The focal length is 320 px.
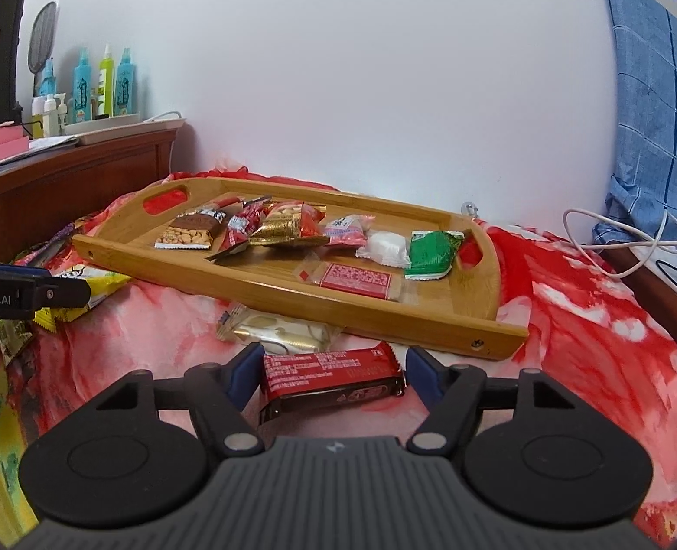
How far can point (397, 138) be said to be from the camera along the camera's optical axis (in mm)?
578

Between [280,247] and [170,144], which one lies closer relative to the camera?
[280,247]

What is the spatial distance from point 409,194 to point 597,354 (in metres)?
0.489

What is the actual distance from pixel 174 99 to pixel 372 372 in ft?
2.575

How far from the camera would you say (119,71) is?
1.682 ft

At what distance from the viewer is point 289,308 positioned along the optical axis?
196 millimetres

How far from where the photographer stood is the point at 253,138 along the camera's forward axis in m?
0.636

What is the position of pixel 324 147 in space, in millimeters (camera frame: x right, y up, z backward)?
(-28, 257, -616)

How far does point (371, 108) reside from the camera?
56.2 cm

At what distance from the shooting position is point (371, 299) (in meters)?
0.190

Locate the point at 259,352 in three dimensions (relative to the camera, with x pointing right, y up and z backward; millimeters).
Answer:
(-32, -32, -127)

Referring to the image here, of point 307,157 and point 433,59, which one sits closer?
point 433,59

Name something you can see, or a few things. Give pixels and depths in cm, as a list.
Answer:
- gold packet [280, 333]: 17.8 cm
- red bar [330, 379]: 12.8 cm

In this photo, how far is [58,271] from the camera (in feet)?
0.742

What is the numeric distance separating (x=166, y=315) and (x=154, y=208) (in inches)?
7.28

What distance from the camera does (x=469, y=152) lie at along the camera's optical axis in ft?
1.826

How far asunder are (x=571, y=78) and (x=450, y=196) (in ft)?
1.246
